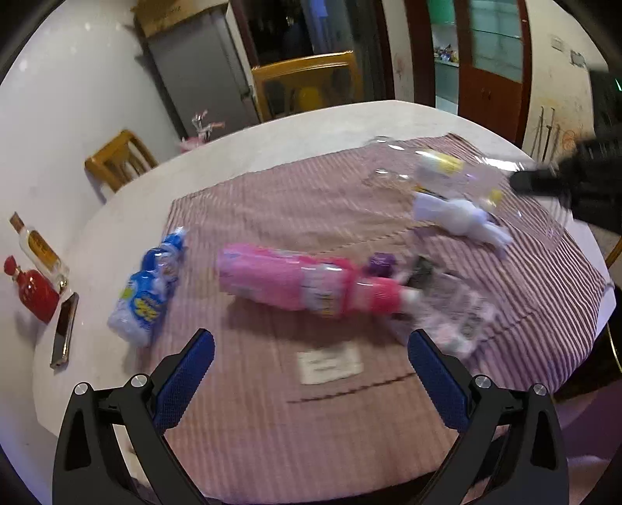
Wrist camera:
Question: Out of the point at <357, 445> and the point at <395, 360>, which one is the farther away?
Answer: point at <395, 360>

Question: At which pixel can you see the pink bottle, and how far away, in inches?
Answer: <296, 286>, 7.5 inches

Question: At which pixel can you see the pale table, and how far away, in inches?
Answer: <128, 210>, 19.3 inches

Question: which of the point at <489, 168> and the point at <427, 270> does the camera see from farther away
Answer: point at <489, 168>

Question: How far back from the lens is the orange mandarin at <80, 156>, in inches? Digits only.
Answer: Orange mandarin not found.

